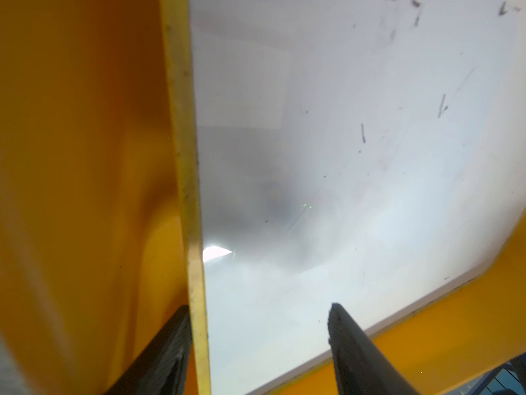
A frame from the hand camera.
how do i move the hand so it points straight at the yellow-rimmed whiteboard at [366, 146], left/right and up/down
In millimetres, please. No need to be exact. 43 millimetres to the right and 60 millimetres up.
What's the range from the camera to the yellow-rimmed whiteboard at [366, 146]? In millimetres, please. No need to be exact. 94 millimetres.
